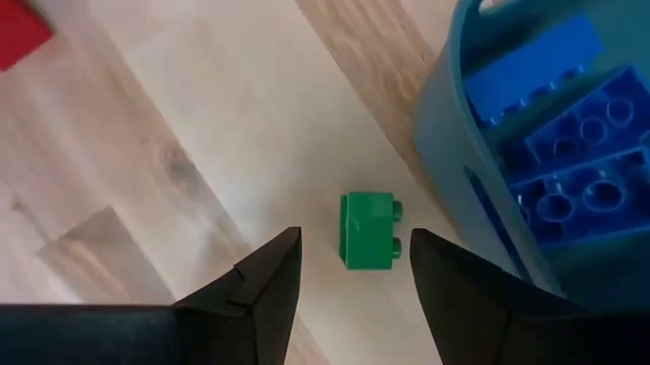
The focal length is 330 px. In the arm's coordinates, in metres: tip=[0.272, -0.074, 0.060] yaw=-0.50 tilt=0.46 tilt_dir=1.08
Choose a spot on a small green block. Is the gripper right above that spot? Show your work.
Small green block: pixel (368, 232)
Spot straight below the gripper: (353, 239)
Offset right in the image ≈ 0.006 m
Offset up in the image ≈ 0.002 m
Image right, in the arm's axes = (cos(yaw), sin(yaw)) = (cos(-0.50), sin(-0.50)) = (0.878, -0.479)
Image up, in the arm's axes = (-sin(yaw), cos(yaw)) = (0.479, 0.878)
Move = offset right * image right + offset up * image up = 0.006 * (0.878, -0.479) + 0.002 * (0.479, 0.878) = (0.006, -0.001) m
Goal = tip + move = (0.272, -0.074) + (0.006, -0.001) = (0.278, -0.075) m
Distance to move = sqrt(0.006^2 + (-0.001)^2) = 0.006 m
Lined up (within 0.02 m)? 0.006 < 0.02, so yes
